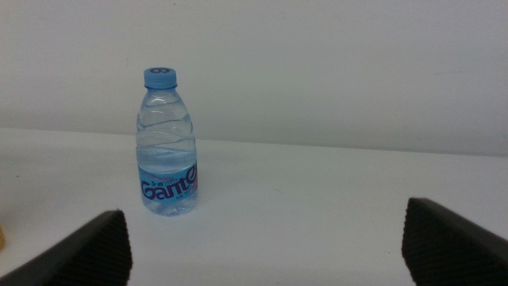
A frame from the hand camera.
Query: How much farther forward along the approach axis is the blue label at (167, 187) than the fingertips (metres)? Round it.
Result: The blue label at (167, 187): 0.26 metres.
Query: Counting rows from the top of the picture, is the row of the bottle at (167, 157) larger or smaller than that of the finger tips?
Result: The row number is smaller for the bottle at (167, 157).
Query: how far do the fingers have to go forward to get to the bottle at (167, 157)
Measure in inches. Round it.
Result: The bottle at (167, 157): 10 inches.
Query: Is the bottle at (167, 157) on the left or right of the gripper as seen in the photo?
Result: Left!
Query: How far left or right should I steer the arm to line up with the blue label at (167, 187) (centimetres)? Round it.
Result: Should be 10 centimetres to the left.
